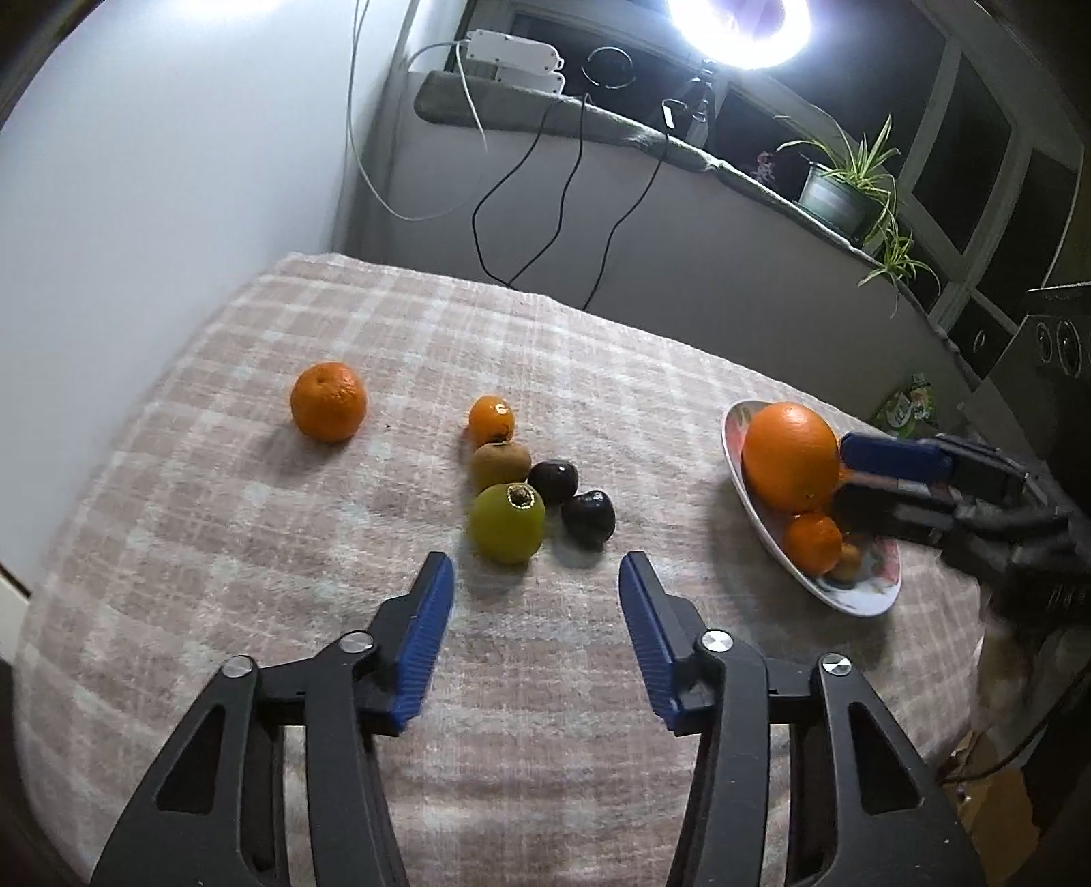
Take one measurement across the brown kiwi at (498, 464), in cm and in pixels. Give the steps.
True size ≈ 3.0 cm
Edges: (469, 473), (530, 455)
Size in the image = sqrt((530 - 469)^2 + (473 - 455)^2) = 64 px
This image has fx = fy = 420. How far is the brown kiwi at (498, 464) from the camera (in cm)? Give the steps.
Depth = focal length * true size / size in the image = 420 * 3.0 / 64 = 19.7 cm
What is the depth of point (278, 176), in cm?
26.4
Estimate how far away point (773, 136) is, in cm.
91.2
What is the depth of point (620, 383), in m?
0.30
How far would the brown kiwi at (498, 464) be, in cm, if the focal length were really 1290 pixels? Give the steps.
Depth = focal length * true size / size in the image = 1290 * 3.0 / 64 = 60.5 cm
